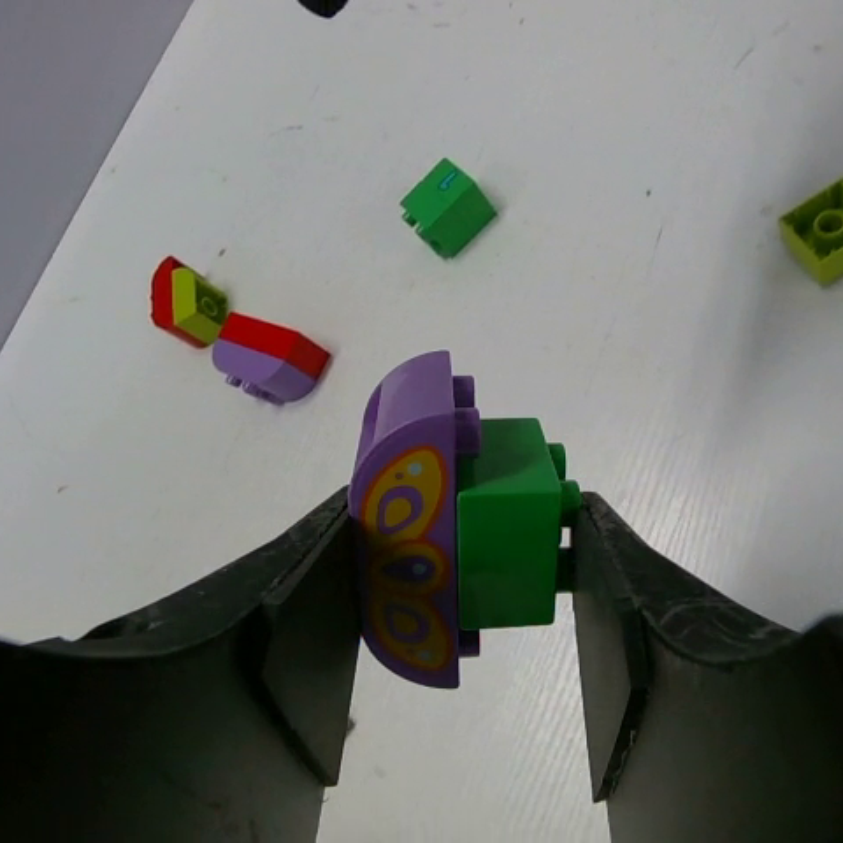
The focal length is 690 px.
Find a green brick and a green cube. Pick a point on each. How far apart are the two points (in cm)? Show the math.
Green brick: pixel (518, 499), depth ≈ 12.4 cm
Green cube: pixel (445, 206), depth ≈ 38.9 cm
Difference across the image ≈ 14.2 cm
Depth difference = 38.9 − 12.4 = 26.5 cm
Straight-line distance = √(difference across the image² + depth difference²) = √(14.2² + 26.5²) = 30.1 cm
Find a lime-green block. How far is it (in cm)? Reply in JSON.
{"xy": [199, 302], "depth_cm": 46.0}
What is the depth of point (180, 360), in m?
0.487
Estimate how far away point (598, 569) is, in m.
0.104
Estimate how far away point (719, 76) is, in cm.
37.8
